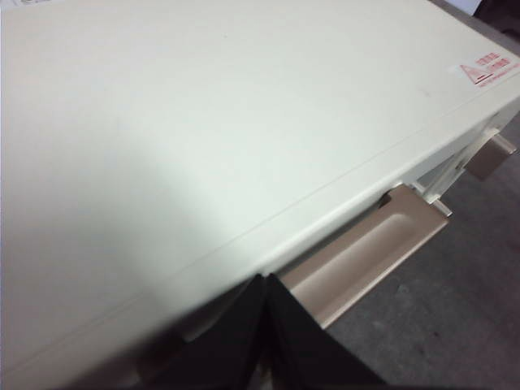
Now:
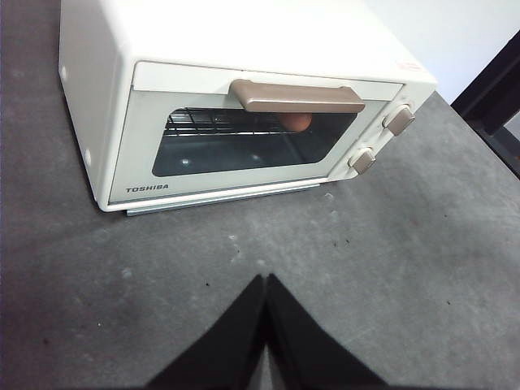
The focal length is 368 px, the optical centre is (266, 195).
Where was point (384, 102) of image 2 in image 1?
[460, 151]
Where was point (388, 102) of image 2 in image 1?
[466, 147]
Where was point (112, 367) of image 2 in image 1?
out of view
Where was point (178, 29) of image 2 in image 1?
out of view
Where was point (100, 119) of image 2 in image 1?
out of view
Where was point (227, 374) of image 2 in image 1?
on the gripper
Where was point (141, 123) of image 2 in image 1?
out of view
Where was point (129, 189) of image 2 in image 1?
out of view
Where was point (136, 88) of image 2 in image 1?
out of view
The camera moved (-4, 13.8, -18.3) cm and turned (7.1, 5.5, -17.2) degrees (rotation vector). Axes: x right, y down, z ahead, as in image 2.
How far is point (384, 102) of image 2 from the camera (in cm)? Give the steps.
In image 1: (460, 151)
Lens distortion: small
Without the rotation = (460, 151) rotated by (-7.1, -5.5, 17.2) degrees = (415, 249)
Parallax in y = 249 - 102 = 147 px
Pixels from centre = 249 - 195 = 54 px
Depth = (focal length × move down - pixels from centre × move ahead) / parallax = (368 × 13.8 - 54 × (-18.3)) / 147 = (5078.4 - (-988.2)) / 147 = 6066.6 / 147 = 41.3 cm
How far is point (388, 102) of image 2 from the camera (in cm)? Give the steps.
In image 1: (466, 147)
Lens distortion: small
Without the rotation = (466, 147) rotated by (-7.1, -5.5, 17.2) degrees = (421, 247)
Parallax in y = 247 - 102 = 145 px
Pixels from centre = 247 - 195 = 52 px
Depth = (focal length × move down - pixels from centre × move ahead) / parallax = (368 × 13.8 - 52 × (-18.3)) / 145 = (5078.4 - (-951.6)) / 145 = 6030 / 145 = 41.6 cm
